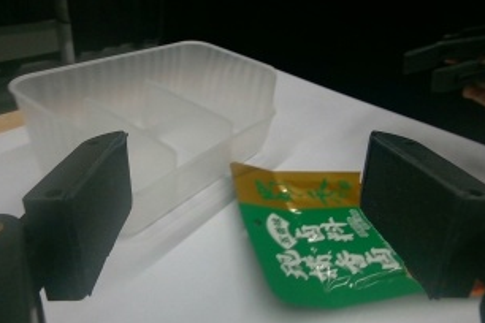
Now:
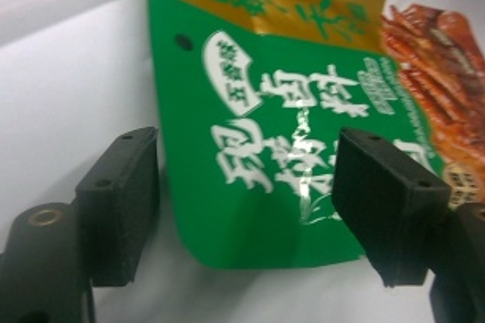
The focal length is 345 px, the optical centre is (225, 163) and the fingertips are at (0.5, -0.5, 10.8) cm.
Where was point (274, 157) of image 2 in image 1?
[307, 265]
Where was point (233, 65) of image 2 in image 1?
[281, 227]
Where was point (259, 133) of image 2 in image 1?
[298, 255]
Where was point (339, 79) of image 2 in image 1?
[336, 224]
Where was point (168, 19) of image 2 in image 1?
[249, 213]
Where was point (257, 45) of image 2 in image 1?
[291, 215]
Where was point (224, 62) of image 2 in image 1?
[276, 227]
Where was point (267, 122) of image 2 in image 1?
[301, 250]
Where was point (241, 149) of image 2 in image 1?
[291, 262]
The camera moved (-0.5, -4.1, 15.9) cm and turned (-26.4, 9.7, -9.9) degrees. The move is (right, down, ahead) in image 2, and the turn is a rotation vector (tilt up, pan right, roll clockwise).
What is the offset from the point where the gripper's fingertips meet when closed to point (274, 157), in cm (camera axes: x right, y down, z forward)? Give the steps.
In image 1: (307, 265)
Lens distortion: small
Corrected for the turn = (307, 265) rotated by (26.4, -9.7, 9.9) degrees = (241, 110)
Parallax in y = 110 - 157 = -47 px
Pixels from centre = 110 - 163 = -53 px
Depth = (focal length * move down - pixels from centre * move ahead) / parallax = (345 * (-4.1) - (-53) * 15.9) / (-47) = (-1414.5 - (-842.7)) / (-47) = -571.8 / (-47) = 12.2 cm
Right of the camera = (x - centre x) * depth / focal length = (274 - 225) * 12.2 / 345 = 1.7 cm
Down from the camera = (y - centre y) * depth / focal length = (157 - 163) * 12.2 / 345 = -0.2 cm
Offset = (right, down, depth) - fingertips = (1.7, -0.2, 12.2) - (0.5, -0.5, 10.8) = (1.2, 0.3, 1.4) cm
Would closing now pinch that exact spot? maybe
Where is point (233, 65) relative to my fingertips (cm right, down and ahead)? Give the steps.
In image 1: (281, 227)
Lens distortion: small
Corrected for the turn = (281, 227) rotated by (26.4, -9.7, 9.9) degrees = (224, 69)
Parallax in x = 224 - 233 = -9 px, too small to triangulate
Depth: about 13.6 cm
Right of the camera = (x - centre x) * depth / focal length = (233 - 225) * 13.6 / 345 = 0.3 cm
Down from the camera = (y - centre y) * depth / focal length = (65 - 163) * 13.6 / 345 = -3.9 cm
Offset = (right, down, depth) - fingertips = (0.3, -3.9, 13.6) - (0.5, -0.5, 10.8) = (-0.2, -3.4, 2.8) cm
Would closing now pinch that exact spot? no
